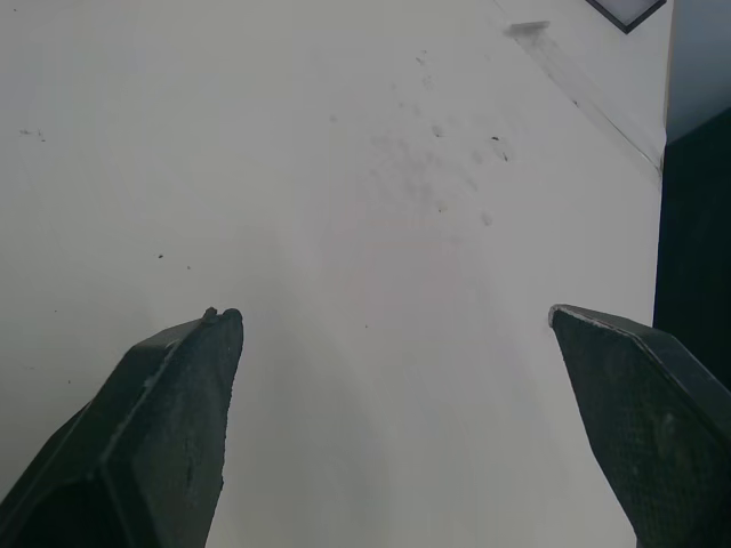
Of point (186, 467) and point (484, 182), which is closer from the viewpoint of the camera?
point (186, 467)

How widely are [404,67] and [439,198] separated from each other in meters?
0.090

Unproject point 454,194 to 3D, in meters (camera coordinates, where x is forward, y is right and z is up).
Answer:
(0.246, 0.046, 0.044)

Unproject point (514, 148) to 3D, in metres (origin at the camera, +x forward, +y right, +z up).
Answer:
(0.285, 0.092, 0.081)

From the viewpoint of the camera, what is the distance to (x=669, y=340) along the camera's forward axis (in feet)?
0.234

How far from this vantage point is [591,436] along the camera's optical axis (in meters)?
0.085

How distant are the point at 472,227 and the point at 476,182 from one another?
0.104 feet

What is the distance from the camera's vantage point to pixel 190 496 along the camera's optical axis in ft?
0.222

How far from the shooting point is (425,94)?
0.878 feet

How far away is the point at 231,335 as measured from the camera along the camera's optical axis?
0.097 metres

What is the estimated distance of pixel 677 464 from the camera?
6.1 centimetres

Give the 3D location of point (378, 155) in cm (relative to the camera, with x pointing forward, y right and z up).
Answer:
(22.9, 0.5, 6.1)

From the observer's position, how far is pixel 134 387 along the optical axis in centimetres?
6.1

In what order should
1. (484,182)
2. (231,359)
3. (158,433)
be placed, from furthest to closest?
(484,182) > (231,359) > (158,433)

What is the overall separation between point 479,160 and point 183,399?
0.770ft

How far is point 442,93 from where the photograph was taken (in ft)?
0.900

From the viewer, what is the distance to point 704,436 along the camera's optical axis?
5.7 cm

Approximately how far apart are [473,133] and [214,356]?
0.765 feet

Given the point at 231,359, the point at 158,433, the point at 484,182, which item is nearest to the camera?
the point at 158,433

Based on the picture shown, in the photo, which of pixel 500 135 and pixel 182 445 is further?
pixel 500 135

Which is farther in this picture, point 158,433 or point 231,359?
point 231,359

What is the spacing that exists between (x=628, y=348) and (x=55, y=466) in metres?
0.084

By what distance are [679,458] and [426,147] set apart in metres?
0.212
